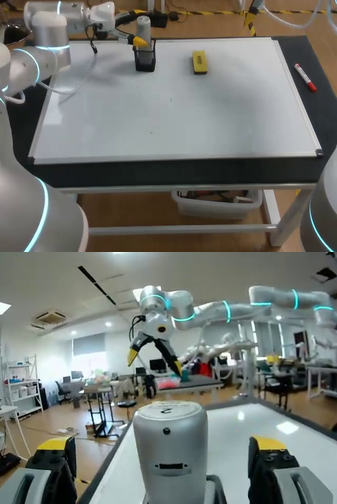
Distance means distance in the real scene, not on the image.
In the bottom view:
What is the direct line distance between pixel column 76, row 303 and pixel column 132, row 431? About 3.44 m
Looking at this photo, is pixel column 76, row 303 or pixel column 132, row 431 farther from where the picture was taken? Pixel column 76, row 303
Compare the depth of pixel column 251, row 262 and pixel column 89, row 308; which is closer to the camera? Pixel column 251, row 262
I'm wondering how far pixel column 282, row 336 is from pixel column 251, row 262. About 3.87 m
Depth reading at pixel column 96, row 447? About 1.75 m
